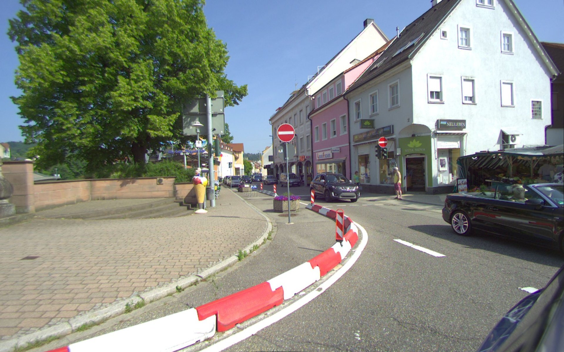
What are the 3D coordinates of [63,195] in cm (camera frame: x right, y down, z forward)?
(-839, 87, 1136)

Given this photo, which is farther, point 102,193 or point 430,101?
point 430,101

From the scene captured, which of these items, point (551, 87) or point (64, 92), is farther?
point (551, 87)

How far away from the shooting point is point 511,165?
51.0 feet

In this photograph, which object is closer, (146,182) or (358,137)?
(146,182)

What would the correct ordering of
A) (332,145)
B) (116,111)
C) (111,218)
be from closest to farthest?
(111,218) → (116,111) → (332,145)

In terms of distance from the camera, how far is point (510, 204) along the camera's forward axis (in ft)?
20.3

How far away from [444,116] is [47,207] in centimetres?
1960

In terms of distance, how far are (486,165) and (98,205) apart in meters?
20.5

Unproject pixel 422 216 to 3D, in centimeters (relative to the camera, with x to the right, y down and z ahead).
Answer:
(517, 152, 1044)

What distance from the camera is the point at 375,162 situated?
20.4 meters

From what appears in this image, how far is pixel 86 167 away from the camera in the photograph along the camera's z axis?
16733 millimetres

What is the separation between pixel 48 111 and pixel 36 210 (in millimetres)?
6951

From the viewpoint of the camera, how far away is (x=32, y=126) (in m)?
14.3

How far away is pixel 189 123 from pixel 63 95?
20.4 feet

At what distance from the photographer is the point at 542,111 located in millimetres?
19544

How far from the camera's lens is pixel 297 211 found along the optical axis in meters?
12.5

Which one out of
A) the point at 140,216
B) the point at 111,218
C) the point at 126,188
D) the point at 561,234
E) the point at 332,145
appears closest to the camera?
the point at 561,234

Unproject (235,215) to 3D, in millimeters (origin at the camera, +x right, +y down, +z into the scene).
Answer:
(-1648, 1612, 11322)

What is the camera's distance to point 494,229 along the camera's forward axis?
21.6 ft

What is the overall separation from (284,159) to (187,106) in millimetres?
28985

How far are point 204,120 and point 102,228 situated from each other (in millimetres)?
8940

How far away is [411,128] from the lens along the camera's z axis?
17260mm
